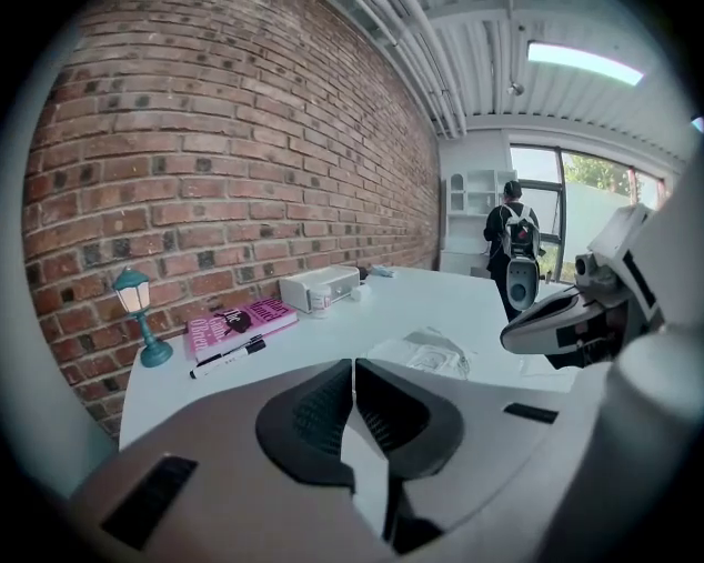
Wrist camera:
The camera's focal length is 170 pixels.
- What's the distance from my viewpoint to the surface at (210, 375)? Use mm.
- 202 mm
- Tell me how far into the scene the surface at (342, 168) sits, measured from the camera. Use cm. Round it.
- 63 cm
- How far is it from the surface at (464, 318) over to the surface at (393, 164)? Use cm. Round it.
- 107 cm
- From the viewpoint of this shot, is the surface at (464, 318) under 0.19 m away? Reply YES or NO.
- NO
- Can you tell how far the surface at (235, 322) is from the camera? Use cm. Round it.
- 32 cm
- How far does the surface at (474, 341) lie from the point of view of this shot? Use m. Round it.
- 0.29 m
